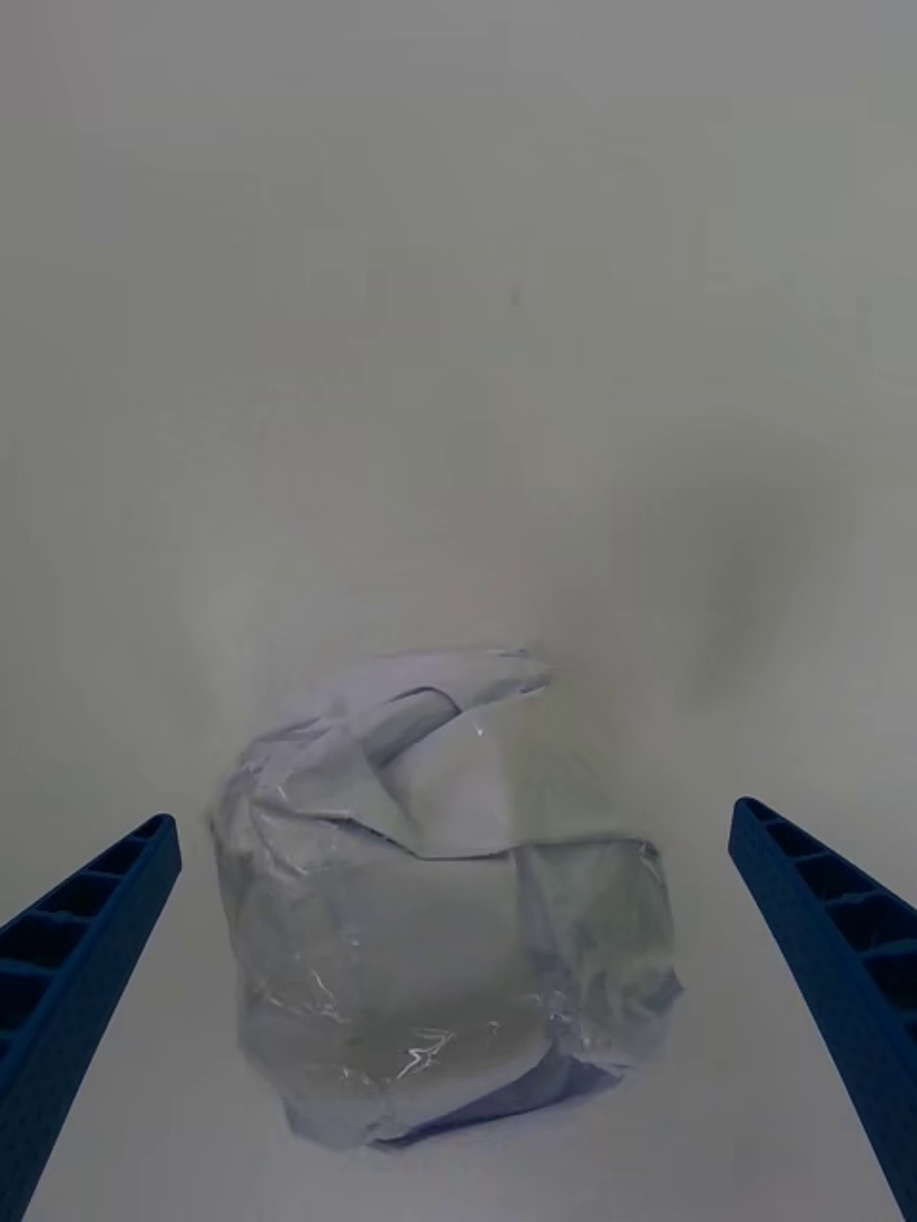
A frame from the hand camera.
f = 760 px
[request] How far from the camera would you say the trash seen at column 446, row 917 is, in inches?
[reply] It's roughly 3.7 in from the lens.
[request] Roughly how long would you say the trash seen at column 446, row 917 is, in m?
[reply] It's 0.086 m long.
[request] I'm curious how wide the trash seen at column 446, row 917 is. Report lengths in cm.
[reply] The trash seen at column 446, row 917: about 5.9 cm.
